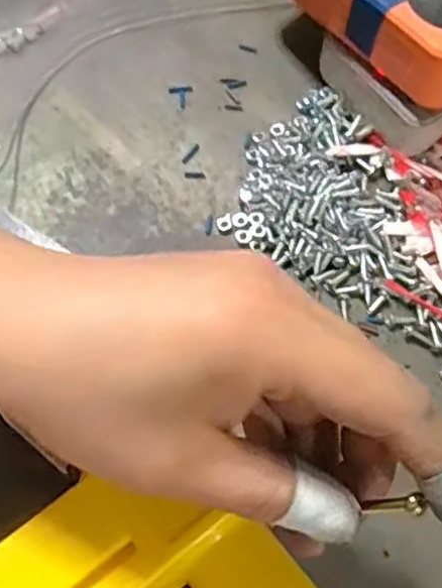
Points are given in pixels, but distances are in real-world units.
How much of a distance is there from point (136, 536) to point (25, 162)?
19.7 centimetres

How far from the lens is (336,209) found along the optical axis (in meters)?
0.315

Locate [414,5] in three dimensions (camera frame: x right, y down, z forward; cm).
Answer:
(8.2, -12.2, 28.6)

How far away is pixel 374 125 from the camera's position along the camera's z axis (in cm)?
33.5

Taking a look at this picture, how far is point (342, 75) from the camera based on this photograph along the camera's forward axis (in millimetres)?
335

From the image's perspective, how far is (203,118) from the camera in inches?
13.52

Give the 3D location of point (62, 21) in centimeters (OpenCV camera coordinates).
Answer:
(-8.5, -14.6, 36.8)

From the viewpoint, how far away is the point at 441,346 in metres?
0.285

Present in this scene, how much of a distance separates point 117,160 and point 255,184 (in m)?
0.070

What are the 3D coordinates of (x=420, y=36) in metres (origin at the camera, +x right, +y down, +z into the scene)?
(0.083, -0.107, 0.280)

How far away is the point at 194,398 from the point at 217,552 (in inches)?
3.22

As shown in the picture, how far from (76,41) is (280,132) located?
0.125m

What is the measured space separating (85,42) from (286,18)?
110mm

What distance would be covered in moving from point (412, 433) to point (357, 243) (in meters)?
0.166

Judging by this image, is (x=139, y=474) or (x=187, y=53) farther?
(x=187, y=53)

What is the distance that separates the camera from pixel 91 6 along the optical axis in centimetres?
37.1

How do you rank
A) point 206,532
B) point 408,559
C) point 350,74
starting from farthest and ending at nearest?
1. point 350,74
2. point 408,559
3. point 206,532

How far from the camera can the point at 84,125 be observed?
342mm

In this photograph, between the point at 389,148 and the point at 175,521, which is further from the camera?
the point at 389,148

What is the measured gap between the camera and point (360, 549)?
0.822 ft

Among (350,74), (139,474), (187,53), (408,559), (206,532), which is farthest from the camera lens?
(187,53)

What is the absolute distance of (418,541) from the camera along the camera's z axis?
25.1 centimetres

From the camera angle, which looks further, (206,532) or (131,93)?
(131,93)
